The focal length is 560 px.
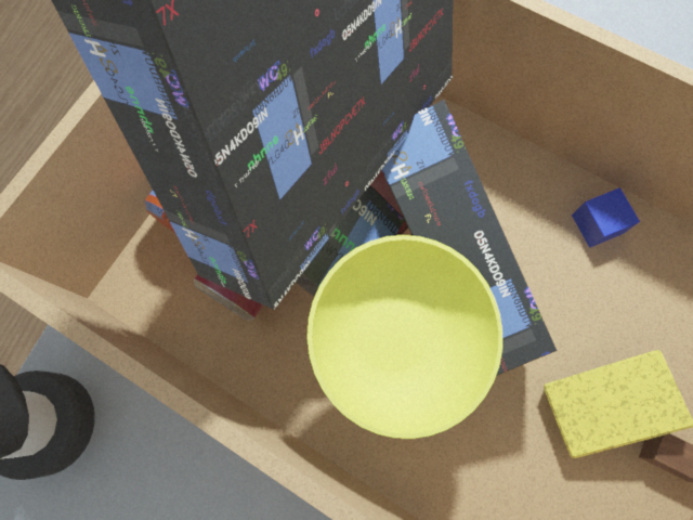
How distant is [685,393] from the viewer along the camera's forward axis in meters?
0.513

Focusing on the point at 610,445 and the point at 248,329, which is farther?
the point at 248,329

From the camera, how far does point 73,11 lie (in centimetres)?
22.2

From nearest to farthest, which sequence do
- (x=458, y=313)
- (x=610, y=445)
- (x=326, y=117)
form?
(x=326, y=117), (x=458, y=313), (x=610, y=445)

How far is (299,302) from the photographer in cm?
55.0

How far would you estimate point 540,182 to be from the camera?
22.60 inches

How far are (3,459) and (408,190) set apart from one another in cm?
41.8

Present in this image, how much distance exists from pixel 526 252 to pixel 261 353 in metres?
0.277

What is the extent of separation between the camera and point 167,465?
517mm

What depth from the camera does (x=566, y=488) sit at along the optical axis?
496 mm

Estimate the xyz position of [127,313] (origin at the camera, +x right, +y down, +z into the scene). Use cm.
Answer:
(-21.6, 5.3, 55.4)

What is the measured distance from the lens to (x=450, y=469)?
504mm

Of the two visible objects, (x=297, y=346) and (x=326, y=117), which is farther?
(x=297, y=346)

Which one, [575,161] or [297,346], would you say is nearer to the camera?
[297,346]

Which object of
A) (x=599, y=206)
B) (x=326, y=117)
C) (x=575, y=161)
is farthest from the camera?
(x=575, y=161)

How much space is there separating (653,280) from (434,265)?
10.23 inches

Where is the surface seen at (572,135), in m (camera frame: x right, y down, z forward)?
(0.217, -0.119, 0.540)

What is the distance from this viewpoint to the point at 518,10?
442 mm

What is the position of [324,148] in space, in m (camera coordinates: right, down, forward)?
(-0.013, -0.064, 0.326)

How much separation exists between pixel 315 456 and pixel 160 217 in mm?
250

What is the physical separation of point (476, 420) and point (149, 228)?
1.223 ft

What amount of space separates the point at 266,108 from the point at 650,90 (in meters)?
0.328

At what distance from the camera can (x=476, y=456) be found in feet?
1.660
